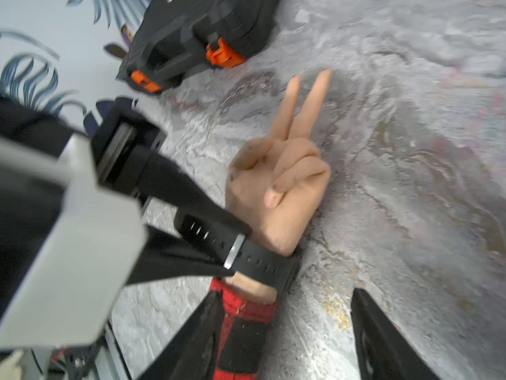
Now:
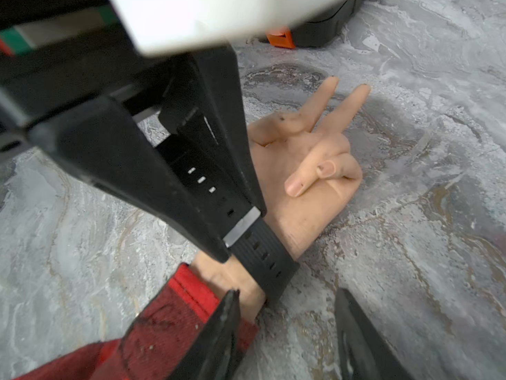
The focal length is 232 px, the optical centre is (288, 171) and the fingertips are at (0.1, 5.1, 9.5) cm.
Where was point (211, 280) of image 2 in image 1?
[232, 283]
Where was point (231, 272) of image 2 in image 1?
[242, 277]
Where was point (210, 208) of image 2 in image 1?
[210, 246]
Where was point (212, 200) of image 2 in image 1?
[209, 241]
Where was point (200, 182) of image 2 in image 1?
[197, 233]
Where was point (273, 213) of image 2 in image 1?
[259, 228]
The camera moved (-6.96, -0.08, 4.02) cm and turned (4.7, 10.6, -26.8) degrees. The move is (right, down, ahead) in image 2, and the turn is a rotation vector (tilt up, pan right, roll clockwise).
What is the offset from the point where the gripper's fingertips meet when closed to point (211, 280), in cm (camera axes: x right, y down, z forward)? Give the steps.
Same point in image 1: (232, 283)
Lens distortion: small, but non-square pixels can throw off triangulation
Depth by eye: about 11.5 cm
Right of the camera: about -3.8 cm
Down from the camera: about 5.0 cm
Offset = (right, down, depth) - fingertips = (-3.8, 5.0, 11.5) - (0.1, 5.1, 9.5) = (-3.9, -0.1, 2.0) cm
Would the fingertips close on that exact spot? no
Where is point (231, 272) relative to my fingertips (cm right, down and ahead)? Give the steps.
Same point in image 1: (242, 277)
Lens distortion: small
Corrected for the turn = (242, 277) rotated by (-4.7, -10.6, 26.8) degrees = (140, 263)
Parallax in x = 140 - 231 = -91 px
Pixels from centre = 140 - 288 = -148 px
Depth = (focal length * move right - pixels from centre * move ahead) / parallax = (232 * (-6.96) - (-148) * 4.02) / (-91) = (-1614.72 - (-594.96)) / (-91) = -1019.76 / (-91) = 11.2 cm
Right of the camera: about -2.7 cm
Down from the camera: about 4.5 cm
Offset = (right, down, depth) - fingertips = (-2.7, 4.5, 11.2) - (0.1, 5.1, 9.5) = (-2.8, -0.6, 1.7) cm
Would the fingertips close on that exact spot? no
